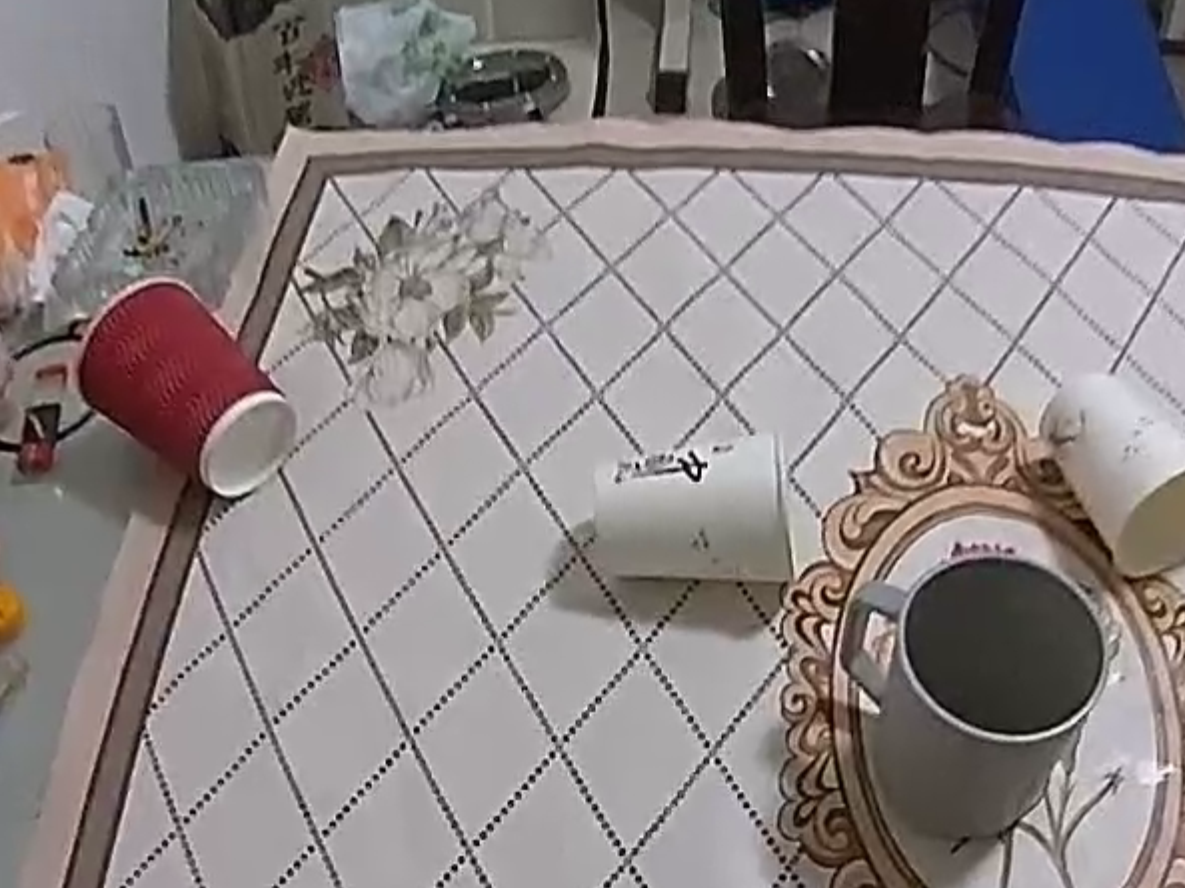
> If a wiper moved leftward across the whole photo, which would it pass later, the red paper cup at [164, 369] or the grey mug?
the red paper cup
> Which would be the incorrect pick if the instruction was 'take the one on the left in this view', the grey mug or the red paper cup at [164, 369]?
the grey mug
